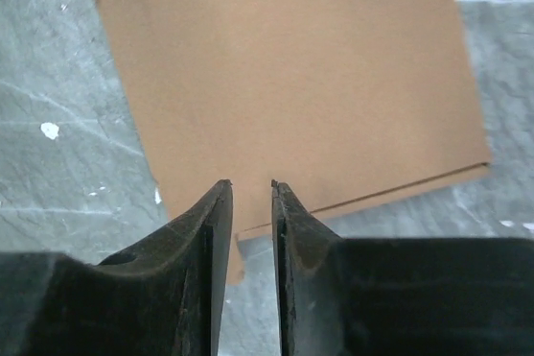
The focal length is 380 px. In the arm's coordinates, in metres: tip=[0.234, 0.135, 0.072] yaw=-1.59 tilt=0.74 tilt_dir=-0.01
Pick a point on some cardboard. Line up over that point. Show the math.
Cardboard: at (289, 49)
Going straight down, the gripper lands at: (261, 165)
Gap right in the image ≈ 0.014 m
Gap up in the image ≈ 0.057 m
Image right, in the arm's axes = (cos(yaw), sin(yaw)) = (cos(-1.59), sin(-1.59)) = (-0.019, -1.000)
Image up, in the arm's axes = (-sin(yaw), cos(yaw)) = (1.000, -0.019)
Move = gap right × image right + gap up × image up = 0.014 × (-0.019, -1.000) + 0.057 × (1.000, -0.019) = (0.057, -0.015) m
Target = tip + move = (0.234, 0.135) + (0.057, -0.015) = (0.291, 0.120) m
Length of the move = √(0.057² + (-0.015)²) = 0.059 m
Already lined up (within 0.02 m)? 0.059 ≥ 0.02, so no
